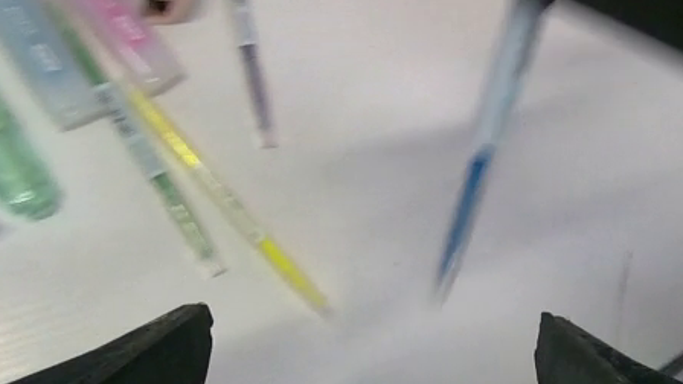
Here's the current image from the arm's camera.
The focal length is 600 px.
Does the purple pen at (243, 16) lie left or right of the jaws? left
distance from fingertips to the yellow pen at (154, 116)? Measure in cm. Just the number. 19.2
How far do the arm's fingertips sit from the green marker at (107, 92)? Measure in cm. Just the number. 20.2
Along the approach direction, how far is the purple pen at (243, 16) past the fingertips? Measure in cm. Just the number. 21.7
